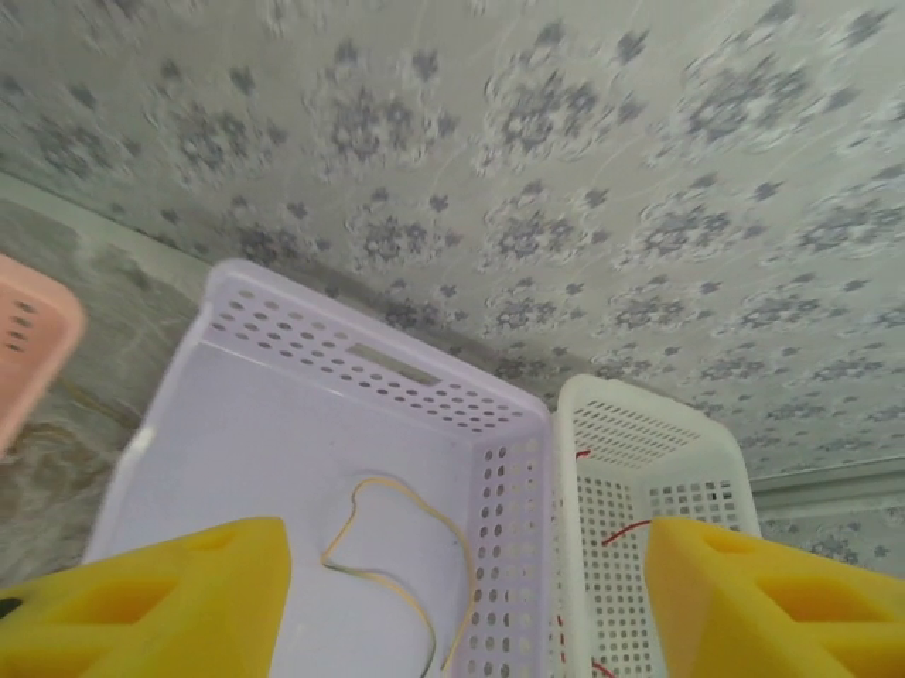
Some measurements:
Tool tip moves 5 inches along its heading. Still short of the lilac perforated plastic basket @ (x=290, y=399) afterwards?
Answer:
yes
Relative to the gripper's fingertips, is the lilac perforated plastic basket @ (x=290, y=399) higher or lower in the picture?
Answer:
higher
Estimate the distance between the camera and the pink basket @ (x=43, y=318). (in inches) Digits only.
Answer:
9.3
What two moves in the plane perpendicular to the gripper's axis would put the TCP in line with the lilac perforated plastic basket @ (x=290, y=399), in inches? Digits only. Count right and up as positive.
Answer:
-4.6, -4.9
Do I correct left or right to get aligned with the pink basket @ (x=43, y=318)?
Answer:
left
